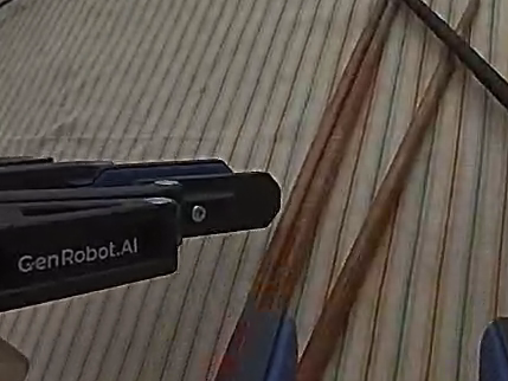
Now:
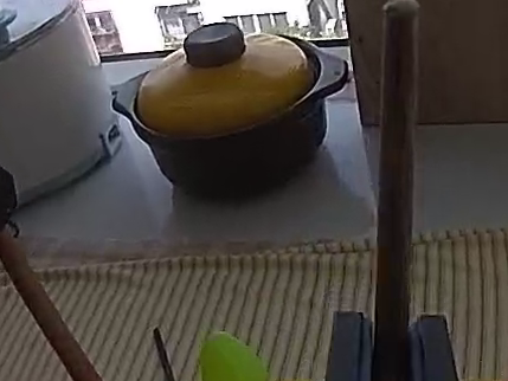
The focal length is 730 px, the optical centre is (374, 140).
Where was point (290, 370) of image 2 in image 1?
out of view
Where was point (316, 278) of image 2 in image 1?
out of view
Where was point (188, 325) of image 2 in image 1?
out of view
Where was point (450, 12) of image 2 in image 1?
out of view
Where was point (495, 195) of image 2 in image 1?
out of view
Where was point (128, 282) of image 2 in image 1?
out of view
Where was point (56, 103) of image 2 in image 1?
out of view
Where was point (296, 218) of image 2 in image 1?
out of view
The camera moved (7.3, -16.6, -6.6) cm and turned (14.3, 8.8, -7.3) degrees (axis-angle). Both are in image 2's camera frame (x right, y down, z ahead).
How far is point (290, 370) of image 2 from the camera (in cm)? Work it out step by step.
In image 1: out of view, so can't triangulate
Depth by eye ≈ 43.3 cm
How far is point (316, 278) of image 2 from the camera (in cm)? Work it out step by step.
In image 1: out of view, so can't triangulate
Depth by eye ≈ 49.4 cm
